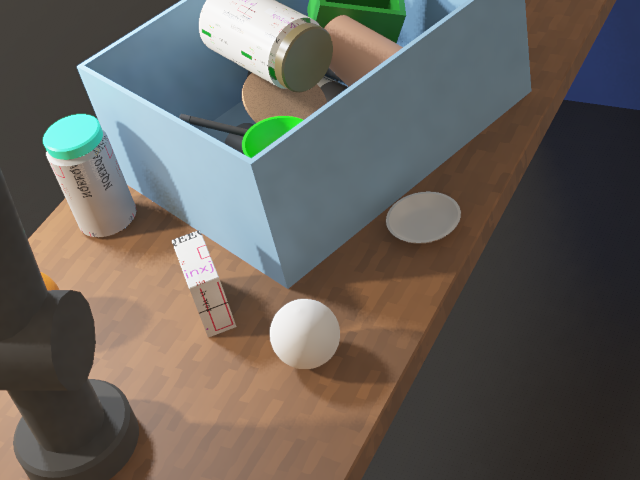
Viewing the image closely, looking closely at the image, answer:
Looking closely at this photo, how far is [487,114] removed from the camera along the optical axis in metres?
1.269

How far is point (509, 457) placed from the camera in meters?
2.068

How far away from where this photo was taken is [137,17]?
3517 millimetres

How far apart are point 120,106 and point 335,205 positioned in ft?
0.852

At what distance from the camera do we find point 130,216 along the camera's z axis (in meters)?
1.262

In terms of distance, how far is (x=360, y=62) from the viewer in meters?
1.212

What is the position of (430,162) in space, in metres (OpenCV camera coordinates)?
(0.123, -0.086, 1.230)

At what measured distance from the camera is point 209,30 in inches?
48.12

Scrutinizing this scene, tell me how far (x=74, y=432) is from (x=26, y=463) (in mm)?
57

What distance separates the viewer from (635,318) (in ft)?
7.390

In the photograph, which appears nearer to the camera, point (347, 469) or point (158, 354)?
point (347, 469)

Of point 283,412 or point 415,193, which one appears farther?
point 415,193

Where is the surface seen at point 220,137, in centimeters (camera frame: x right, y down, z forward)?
(-12.2, -12.6, 135.6)

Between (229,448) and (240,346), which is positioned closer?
(229,448)

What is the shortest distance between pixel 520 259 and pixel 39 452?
62.85 inches

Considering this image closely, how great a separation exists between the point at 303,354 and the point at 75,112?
7.618 ft

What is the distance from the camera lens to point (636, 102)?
2.714 metres
